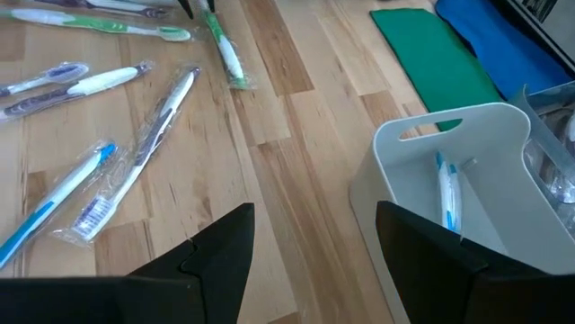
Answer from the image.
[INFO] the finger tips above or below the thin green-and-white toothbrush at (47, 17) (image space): below
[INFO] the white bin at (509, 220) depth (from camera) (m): 0.247
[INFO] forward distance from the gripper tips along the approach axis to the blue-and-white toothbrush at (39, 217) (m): 0.084
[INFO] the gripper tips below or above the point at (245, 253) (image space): above
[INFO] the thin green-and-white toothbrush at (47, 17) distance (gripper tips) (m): 0.363
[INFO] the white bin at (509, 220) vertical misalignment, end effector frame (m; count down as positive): +0.079
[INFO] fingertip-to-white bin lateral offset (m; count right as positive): +0.176
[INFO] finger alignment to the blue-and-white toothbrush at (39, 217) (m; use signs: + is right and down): -0.195, +0.055
